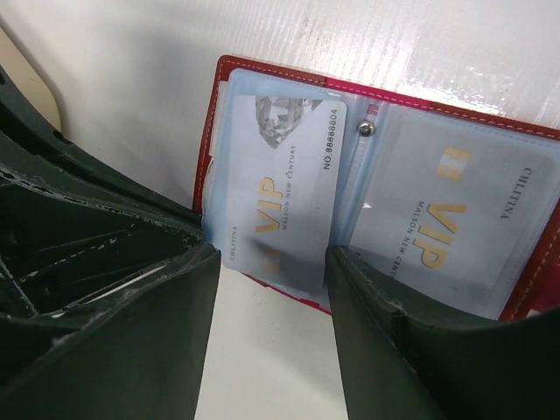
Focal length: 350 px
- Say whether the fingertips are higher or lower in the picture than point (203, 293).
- The fingertips are higher in the picture.
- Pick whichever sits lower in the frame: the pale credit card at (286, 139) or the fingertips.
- In the frame, the fingertips appear lower than the pale credit card at (286, 139).
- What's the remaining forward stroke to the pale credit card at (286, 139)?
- Close to 1.6 in.
